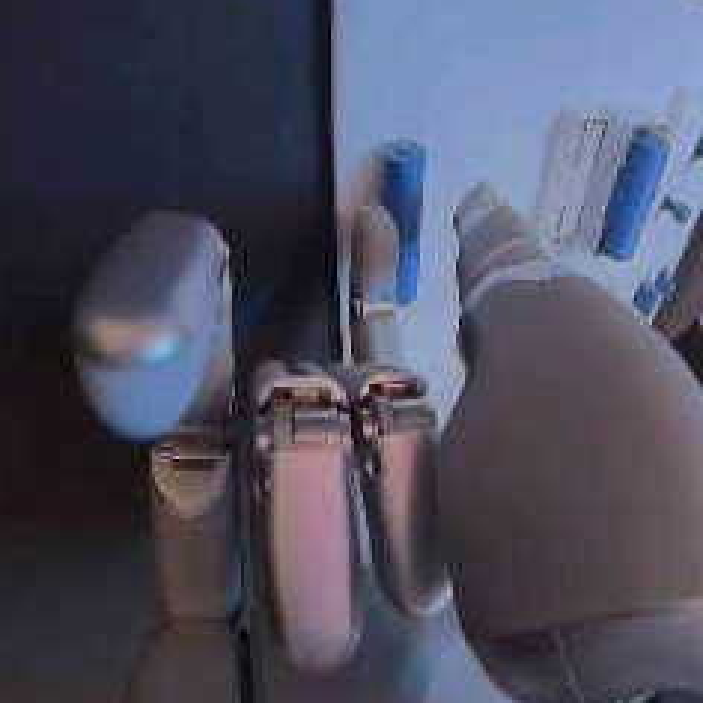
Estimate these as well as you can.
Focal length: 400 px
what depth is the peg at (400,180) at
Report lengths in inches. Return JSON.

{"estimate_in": 5.0}

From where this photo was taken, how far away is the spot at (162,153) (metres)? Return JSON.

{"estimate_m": 0.109}

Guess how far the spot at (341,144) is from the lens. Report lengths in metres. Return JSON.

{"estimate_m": 0.128}

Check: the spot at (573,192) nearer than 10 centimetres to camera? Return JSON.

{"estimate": false}

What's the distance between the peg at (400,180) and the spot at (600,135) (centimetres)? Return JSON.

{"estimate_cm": 11.4}

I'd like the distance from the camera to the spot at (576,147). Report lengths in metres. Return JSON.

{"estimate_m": 0.157}

